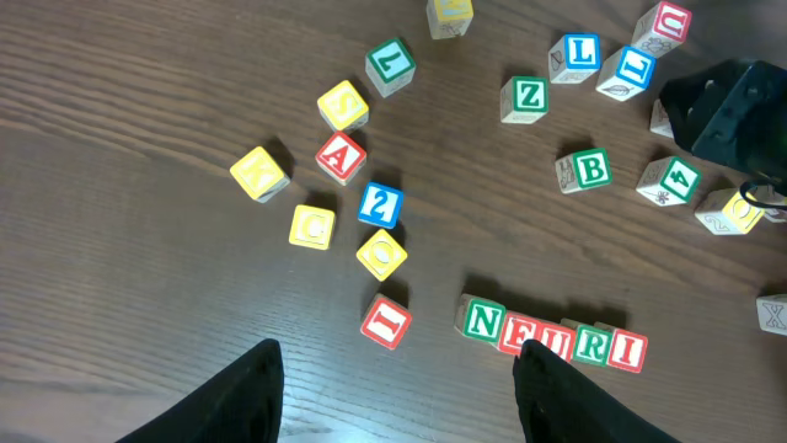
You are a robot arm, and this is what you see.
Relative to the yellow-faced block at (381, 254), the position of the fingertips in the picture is lower.
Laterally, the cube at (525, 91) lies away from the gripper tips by 0.105 m right.
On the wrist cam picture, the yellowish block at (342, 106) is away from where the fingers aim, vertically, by 0.016 m up.
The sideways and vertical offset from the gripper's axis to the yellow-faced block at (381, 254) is 0.011 m left and 0.085 m down.
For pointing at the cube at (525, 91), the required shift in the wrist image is up.
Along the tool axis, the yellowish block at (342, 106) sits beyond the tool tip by 0.247 m.
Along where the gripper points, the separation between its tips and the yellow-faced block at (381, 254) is 0.194 m.
